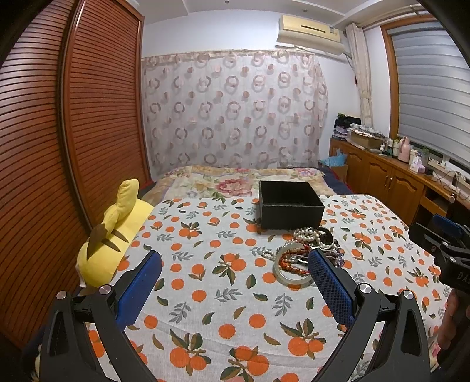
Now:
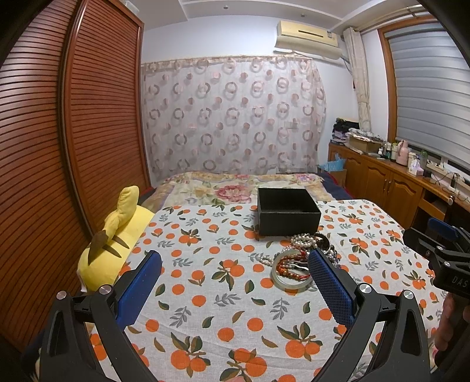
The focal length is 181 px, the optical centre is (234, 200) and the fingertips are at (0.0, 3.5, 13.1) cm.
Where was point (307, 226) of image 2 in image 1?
[310, 220]
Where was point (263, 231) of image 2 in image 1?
[265, 225]
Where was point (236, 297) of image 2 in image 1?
[237, 292]
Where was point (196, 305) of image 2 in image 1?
[196, 300]
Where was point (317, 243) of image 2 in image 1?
[320, 237]
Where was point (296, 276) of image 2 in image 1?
[299, 270]
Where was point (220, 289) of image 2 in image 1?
[221, 284]
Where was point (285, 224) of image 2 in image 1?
[288, 217]
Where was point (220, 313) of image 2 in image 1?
[221, 308]
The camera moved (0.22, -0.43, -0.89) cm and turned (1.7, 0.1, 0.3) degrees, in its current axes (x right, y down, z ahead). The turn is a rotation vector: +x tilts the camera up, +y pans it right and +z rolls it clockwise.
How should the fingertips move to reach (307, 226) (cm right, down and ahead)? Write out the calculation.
Match in image 1: (310, 220)
Lens distortion: small
Without the rotation = (310, 220) rotated by (-1.7, -0.1, -0.3) degrees = (310, 225)
Disparity in x = 310 - 307 = 3 px, too small to triangulate
Estimated depth ≈ 35.1 cm
Right of the camera ≈ 15.0 cm
Down from the camera ≈ 5.5 cm
Offset = (right, down, depth) - fingertips = (15.0, 5.5, 35.1) - (0.0, 3.5, 13.1) = (15.0, 2.0, 22.0) cm
Between the fingers? no
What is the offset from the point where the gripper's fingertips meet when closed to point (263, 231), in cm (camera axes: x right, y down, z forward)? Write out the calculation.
Match in image 1: (265, 225)
Lens distortion: small
Without the rotation = (265, 225) rotated by (-1.7, -0.1, -0.3) degrees = (265, 230)
Disparity in x = 265 - 263 = 2 px, too small to triangulate
Estimated depth ≈ 36.6 cm
Right of the camera ≈ 5.9 cm
Down from the camera ≈ 6.5 cm
Offset = (right, down, depth) - fingertips = (5.9, 6.5, 36.6) - (0.0, 3.5, 13.1) = (5.9, 3.0, 23.5) cm
Between the fingers? no
